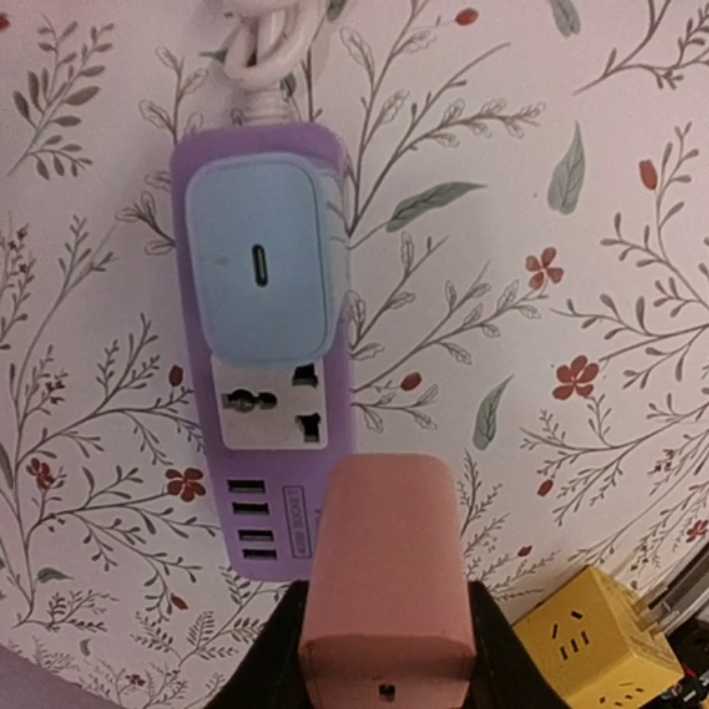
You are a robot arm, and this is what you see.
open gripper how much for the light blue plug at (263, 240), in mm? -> Roughly 28 mm.
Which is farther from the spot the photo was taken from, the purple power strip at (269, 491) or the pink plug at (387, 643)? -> The purple power strip.
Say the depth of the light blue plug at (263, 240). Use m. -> Roughly 0.092 m.
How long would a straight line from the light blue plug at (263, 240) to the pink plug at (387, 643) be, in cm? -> Roughly 7.3 cm.
